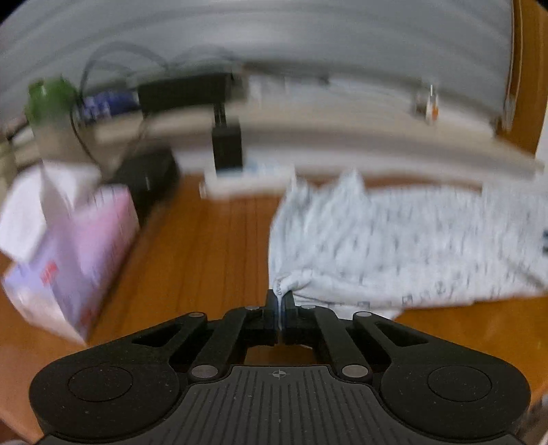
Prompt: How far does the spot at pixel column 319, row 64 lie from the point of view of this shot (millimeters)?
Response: 368 millimeters

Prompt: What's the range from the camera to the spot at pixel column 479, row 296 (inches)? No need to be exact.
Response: 8 inches

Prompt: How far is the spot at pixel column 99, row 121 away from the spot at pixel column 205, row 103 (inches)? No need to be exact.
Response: 8 inches

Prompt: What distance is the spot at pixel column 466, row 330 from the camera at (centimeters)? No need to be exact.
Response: 18 centimeters

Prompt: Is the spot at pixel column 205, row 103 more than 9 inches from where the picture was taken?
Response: Yes

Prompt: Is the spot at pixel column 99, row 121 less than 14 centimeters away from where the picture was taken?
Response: No

